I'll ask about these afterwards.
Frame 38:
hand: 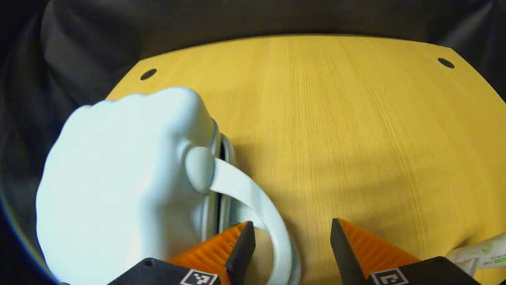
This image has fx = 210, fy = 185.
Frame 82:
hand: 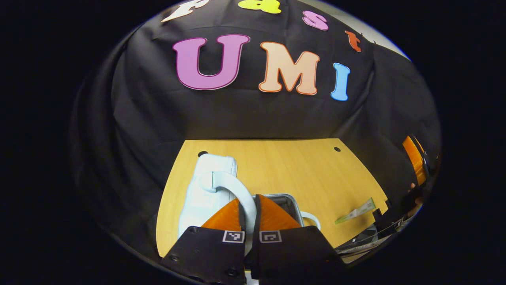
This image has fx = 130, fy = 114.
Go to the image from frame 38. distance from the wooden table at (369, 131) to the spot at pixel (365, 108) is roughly 5.4 centimeters
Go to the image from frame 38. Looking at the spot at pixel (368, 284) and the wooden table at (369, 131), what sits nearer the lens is the spot at pixel (368, 284).
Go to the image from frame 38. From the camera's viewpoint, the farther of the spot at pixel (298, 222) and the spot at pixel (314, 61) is the spot at pixel (314, 61).
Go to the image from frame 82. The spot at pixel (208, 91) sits 46.5 centimeters from the camera.
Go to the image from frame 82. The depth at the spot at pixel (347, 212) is 34.7 centimeters.
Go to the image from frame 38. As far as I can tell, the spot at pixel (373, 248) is 8.5 centimeters from the camera.
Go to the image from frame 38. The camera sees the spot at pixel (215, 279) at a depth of 6.7 centimeters.
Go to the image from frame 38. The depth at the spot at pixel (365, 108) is 29.2 centimeters.
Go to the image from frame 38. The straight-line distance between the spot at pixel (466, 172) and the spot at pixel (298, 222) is 28.2 centimeters.
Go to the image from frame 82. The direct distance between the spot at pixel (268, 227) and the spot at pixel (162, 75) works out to 63.2 centimeters.
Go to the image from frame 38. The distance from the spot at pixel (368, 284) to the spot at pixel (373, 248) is 3.6 centimeters.
